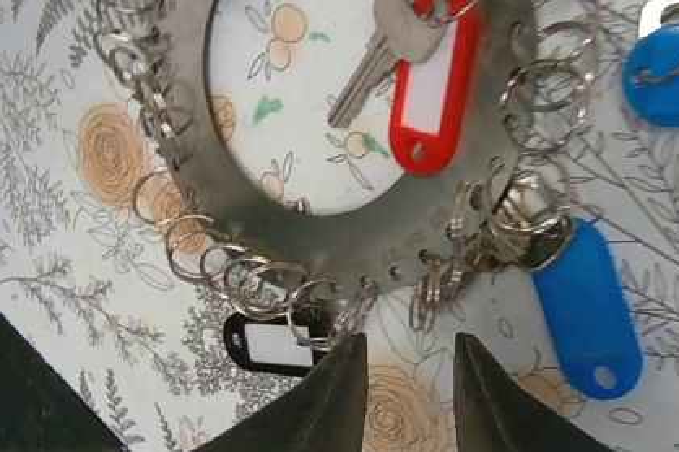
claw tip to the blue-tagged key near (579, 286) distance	1.9 inches
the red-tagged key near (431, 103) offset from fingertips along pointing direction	2.4 inches
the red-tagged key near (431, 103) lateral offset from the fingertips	0.2 inches to the right
